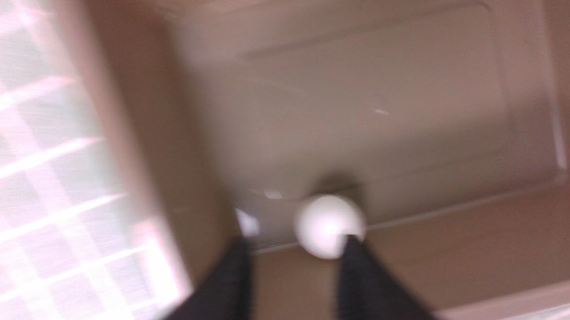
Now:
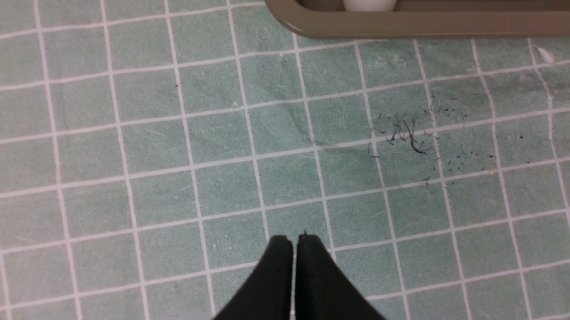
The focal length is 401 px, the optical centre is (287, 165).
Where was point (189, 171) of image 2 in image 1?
out of view
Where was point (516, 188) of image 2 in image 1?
out of view
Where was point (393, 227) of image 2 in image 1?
out of view
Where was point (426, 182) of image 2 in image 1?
out of view
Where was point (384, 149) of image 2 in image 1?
out of view
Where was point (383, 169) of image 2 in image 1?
out of view
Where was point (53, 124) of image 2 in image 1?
out of view
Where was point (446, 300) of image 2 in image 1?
out of view
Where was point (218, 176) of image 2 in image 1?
out of view
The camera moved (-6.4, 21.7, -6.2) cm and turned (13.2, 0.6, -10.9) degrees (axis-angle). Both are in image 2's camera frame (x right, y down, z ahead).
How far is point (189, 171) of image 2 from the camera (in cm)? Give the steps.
In image 1: out of view, so can't triangulate
Depth by eye ≈ 30.1 cm
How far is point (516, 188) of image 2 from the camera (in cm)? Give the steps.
In image 1: out of view, so can't triangulate
Depth by eye ≈ 31.9 cm
